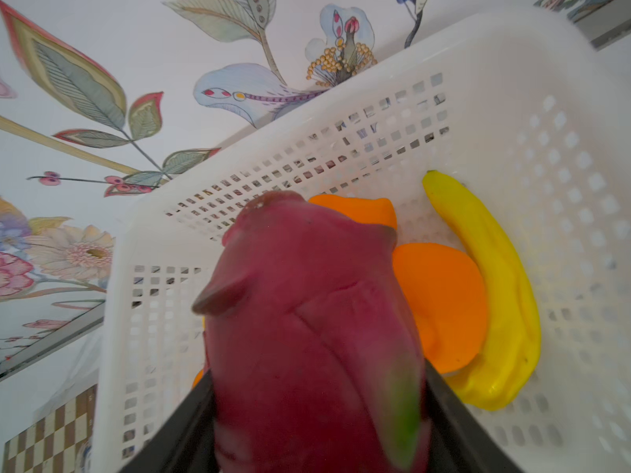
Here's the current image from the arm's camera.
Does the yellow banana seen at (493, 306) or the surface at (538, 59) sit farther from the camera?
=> The yellow banana seen at (493, 306).
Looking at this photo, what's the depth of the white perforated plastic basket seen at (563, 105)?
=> 114 mm.
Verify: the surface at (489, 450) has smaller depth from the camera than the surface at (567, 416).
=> Yes.
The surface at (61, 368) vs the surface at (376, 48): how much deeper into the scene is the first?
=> 231 mm.
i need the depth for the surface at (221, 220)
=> 267 mm.
